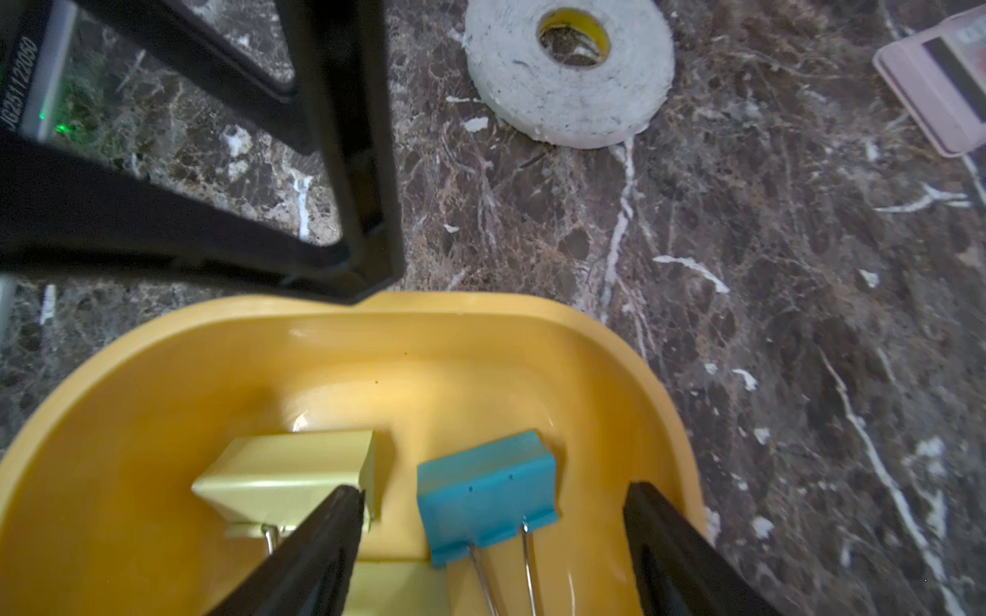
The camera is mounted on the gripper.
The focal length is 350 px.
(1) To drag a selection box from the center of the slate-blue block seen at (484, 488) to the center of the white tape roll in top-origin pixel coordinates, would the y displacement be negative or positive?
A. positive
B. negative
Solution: B
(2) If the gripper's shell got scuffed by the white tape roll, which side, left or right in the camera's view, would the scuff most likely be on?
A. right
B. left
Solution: A
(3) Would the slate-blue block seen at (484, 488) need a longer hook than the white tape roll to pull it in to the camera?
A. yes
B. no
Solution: B
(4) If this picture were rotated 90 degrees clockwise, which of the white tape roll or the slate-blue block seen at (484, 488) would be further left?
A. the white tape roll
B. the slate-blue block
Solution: B
